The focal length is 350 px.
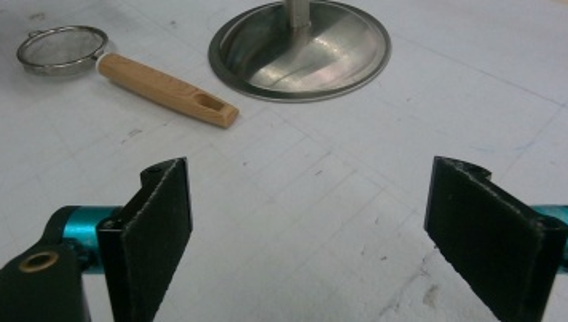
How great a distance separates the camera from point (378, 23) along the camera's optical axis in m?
0.293

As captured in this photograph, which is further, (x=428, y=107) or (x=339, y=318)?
(x=428, y=107)

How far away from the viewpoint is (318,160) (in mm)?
206

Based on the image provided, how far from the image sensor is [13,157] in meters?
0.221

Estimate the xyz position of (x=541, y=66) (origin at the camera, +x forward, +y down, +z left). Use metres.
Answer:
(0.246, -0.066, -0.178)

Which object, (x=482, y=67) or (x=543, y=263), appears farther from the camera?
(x=482, y=67)

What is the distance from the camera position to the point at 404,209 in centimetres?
18.3

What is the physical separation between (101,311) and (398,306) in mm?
133

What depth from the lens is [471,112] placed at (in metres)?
0.224

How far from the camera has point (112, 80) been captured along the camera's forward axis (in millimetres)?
254

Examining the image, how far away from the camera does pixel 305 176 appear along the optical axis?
0.199m

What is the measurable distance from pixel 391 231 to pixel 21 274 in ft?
0.509

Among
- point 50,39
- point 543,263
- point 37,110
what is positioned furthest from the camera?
point 50,39

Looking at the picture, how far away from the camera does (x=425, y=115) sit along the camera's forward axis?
0.741 feet

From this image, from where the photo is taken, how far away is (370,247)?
0.559 ft

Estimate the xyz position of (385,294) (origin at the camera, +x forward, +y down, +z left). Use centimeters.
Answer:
(15.6, 6.0, -4.5)

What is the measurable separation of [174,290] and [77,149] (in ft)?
0.413

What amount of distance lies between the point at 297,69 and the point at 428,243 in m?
0.150

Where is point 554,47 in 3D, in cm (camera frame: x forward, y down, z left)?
(25.8, -8.3, -19.6)

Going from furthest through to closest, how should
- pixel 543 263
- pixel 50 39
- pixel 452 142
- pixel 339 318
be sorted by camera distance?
pixel 50 39, pixel 452 142, pixel 339 318, pixel 543 263

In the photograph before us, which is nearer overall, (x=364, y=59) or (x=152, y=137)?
(x=152, y=137)

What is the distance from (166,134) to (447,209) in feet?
0.594

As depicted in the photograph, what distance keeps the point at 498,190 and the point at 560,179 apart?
0.483 feet
